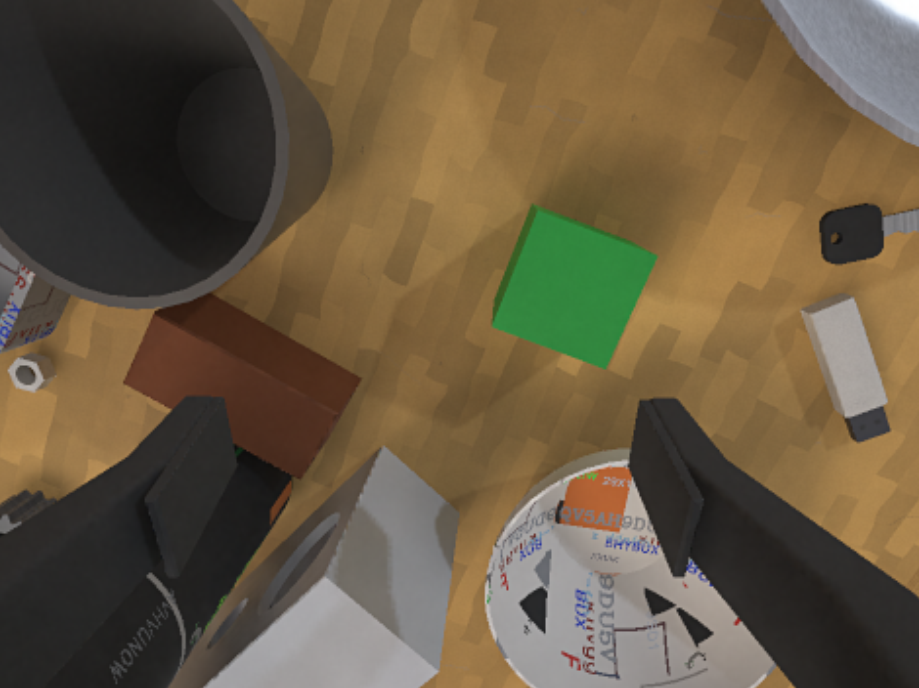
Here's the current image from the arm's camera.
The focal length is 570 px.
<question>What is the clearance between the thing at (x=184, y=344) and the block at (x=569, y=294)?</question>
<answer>5.9 cm</answer>
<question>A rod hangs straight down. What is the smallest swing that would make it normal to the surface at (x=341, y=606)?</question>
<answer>1°</answer>
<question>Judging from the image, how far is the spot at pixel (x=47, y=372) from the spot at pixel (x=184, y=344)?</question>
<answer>8.5 cm</answer>
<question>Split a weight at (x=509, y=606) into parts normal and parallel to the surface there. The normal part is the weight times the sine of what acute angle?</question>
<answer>24°</answer>
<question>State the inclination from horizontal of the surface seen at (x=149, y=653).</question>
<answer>90°</answer>
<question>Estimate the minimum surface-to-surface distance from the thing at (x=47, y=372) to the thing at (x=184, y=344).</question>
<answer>5.3 cm</answer>
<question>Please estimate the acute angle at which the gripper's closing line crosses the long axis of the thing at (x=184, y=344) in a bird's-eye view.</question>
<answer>29°</answer>
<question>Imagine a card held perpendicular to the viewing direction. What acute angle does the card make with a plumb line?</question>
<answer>73°</answer>
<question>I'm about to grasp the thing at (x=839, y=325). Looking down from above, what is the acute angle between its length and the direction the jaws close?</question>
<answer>64°</answer>
